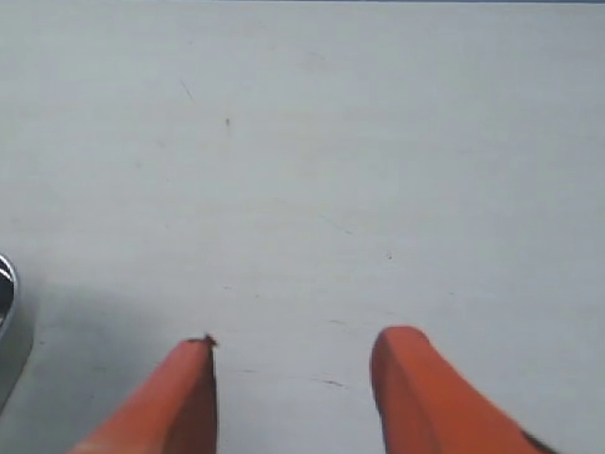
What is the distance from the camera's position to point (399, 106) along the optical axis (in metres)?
0.536

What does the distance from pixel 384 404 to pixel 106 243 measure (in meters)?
0.360

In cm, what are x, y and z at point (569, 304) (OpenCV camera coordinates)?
(18.0, 5.2, 42.0)

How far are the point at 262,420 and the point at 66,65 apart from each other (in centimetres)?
37.7

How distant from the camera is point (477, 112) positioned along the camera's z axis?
53.4 centimetres

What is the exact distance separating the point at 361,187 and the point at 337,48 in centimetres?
17.5

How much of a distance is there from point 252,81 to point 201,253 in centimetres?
19.0

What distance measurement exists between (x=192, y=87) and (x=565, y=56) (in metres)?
0.349

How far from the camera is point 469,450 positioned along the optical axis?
0.254 ft

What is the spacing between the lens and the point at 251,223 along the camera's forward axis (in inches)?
17.90

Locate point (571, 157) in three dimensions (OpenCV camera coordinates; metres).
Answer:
(0.219, -0.056, 0.504)

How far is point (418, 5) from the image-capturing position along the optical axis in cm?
62.9

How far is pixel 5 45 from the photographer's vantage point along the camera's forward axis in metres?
0.573

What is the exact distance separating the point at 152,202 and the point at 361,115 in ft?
0.631

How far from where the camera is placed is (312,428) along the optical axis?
0.365 meters

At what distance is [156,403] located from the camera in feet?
0.298

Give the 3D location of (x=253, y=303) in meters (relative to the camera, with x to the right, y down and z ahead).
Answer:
(-0.033, 0.052, 0.415)

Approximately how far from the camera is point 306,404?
37.4 centimetres

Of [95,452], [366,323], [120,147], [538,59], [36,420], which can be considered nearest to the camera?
[95,452]

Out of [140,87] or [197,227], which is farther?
[140,87]

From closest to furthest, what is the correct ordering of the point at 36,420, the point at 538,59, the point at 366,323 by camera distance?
the point at 36,420 < the point at 366,323 < the point at 538,59

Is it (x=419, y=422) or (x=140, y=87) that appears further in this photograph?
(x=140, y=87)

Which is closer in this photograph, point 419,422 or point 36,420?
point 419,422
